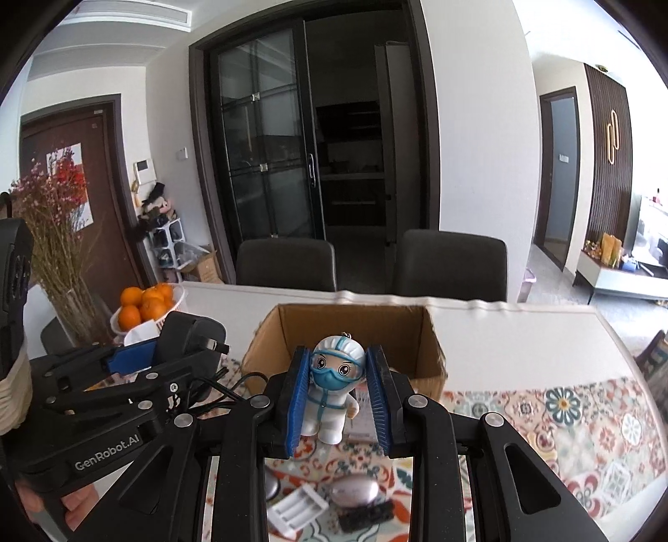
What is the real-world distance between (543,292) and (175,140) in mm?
3398

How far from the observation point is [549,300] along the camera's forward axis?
67.84 inches

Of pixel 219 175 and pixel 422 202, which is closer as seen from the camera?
pixel 422 202

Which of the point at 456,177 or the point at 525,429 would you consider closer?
the point at 525,429

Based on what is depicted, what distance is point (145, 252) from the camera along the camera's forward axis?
1.716m

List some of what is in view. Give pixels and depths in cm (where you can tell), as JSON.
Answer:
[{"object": "white battery holder", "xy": [297, 509]}, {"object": "box", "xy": [355, 329]}, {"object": "small black block", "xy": [368, 517]}, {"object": "adapter", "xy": [188, 338], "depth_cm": 13.3}, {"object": "masked figurine", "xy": [334, 388], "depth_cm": 10.9}]

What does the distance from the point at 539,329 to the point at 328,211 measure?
3.231 m

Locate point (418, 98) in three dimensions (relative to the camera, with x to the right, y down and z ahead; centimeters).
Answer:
(46.4, -108.7, 113.1)

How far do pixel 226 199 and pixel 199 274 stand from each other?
1.964ft

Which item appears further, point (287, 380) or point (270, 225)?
point (270, 225)

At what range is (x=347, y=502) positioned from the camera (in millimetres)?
234

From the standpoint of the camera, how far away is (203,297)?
2.492ft

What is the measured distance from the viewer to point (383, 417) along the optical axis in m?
0.078

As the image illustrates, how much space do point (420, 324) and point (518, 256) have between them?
53.73 inches

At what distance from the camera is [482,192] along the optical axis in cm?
117.6

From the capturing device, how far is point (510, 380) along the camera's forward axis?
382mm

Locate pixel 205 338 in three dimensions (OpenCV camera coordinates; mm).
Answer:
(-82, 32, 143)

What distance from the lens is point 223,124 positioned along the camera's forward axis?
1408 mm
